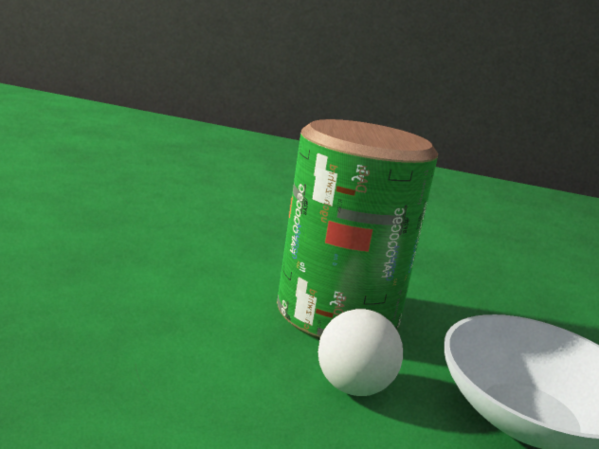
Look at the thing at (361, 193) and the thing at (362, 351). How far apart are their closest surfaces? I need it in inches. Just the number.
0.5
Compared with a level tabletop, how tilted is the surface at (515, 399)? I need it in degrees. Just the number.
0
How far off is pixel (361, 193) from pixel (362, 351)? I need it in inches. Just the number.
3.0
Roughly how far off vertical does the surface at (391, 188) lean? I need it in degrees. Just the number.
0
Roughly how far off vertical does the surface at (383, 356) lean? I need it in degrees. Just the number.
27
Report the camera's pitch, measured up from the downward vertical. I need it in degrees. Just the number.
70
